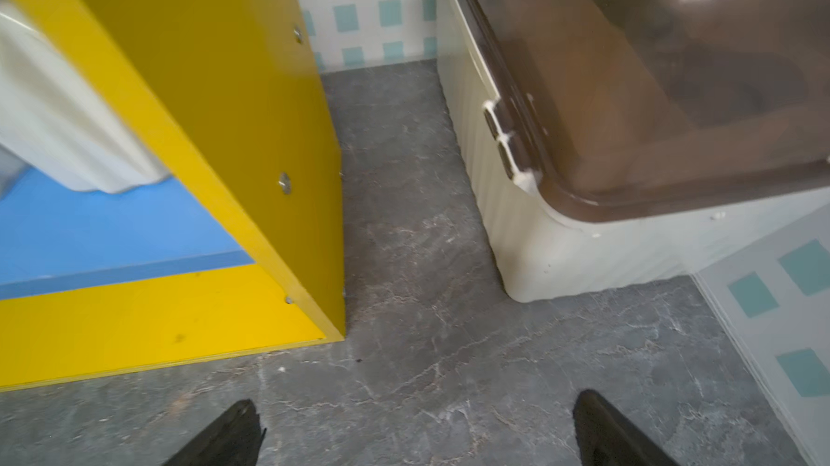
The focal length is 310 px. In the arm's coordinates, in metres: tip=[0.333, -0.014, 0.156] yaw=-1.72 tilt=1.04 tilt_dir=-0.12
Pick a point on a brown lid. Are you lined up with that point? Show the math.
Brown lid: at (648, 122)
Where the gripper would land, going straight down: (419, 448)
Offset right in the picture ≈ 0.086 m
Offset up in the picture ≈ 0.088 m
Picture right, in the arm's axes = (cos(yaw), sin(yaw)) = (cos(-1.72), sin(-1.72)) = (-0.149, -0.989)
Picture up, in the arm's axes = (-sin(yaw), cos(yaw)) = (0.989, -0.149)
Move = offset right * picture right + offset up * picture up = 0.086 * (-0.149, -0.989) + 0.088 * (0.989, -0.149) = (0.074, -0.098) m
Goal = tip + move = (0.333, -0.014) + (0.074, -0.098) = (0.407, -0.112) m
Length of the move = sqrt(0.074^2 + (-0.098)^2) = 0.123 m
Lined up (within 0.02 m)? 0.123 >= 0.02, so no
